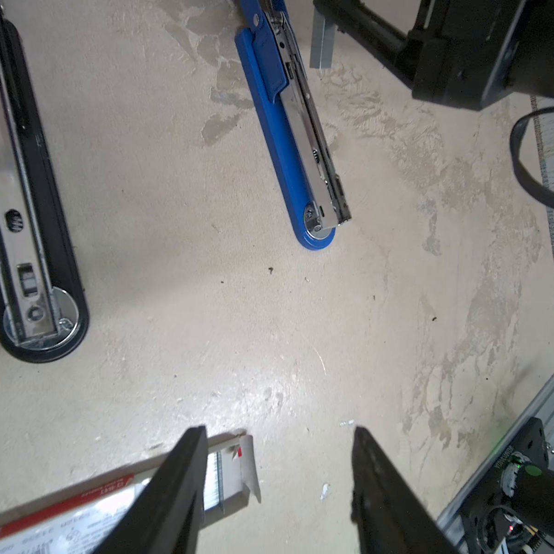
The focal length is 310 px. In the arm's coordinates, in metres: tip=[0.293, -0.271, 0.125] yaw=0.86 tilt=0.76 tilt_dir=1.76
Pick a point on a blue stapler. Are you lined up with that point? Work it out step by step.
Blue stapler: pixel (265, 41)
Going straight down, the gripper lands at: (180, 375)
Offset right in the image ≈ 0.041 m
Offset up in the image ≈ 0.200 m
Image right, in the arm's axes = (cos(yaw), sin(yaw)) = (cos(0.86), sin(0.86)) = (0.652, 0.758)
Image up, in the arm's axes = (-sin(yaw), cos(yaw)) = (-0.758, 0.652)
Move = offset right × image right + offset up × image up = 0.041 × (0.652, 0.758) + 0.200 × (-0.758, 0.652) = (-0.125, 0.161) m
Goal = tip + move = (0.293, -0.271) + (-0.125, 0.161) = (0.168, -0.110) m
Length of the move = √((-0.125)² + 0.161²) = 0.204 m
Lined up (within 0.02 m)? 0.204 ≥ 0.02, so no
